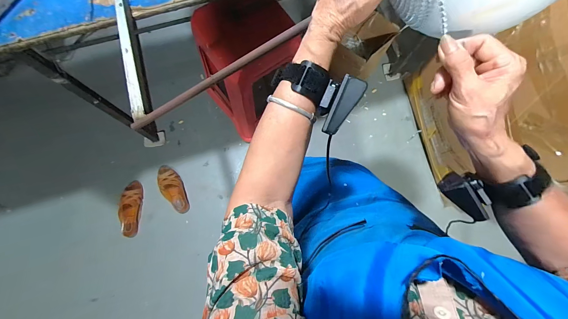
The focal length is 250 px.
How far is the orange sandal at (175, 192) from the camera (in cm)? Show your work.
Opposite edges: (161, 166), (185, 213)
Real span ≈ 23.0 cm
Apparent span = √((185 - 161)² + (213 - 166)²) = 53 px
Distance = focal length × real span / apparent span = 250 × 23.0 / 53 = 108.5 cm
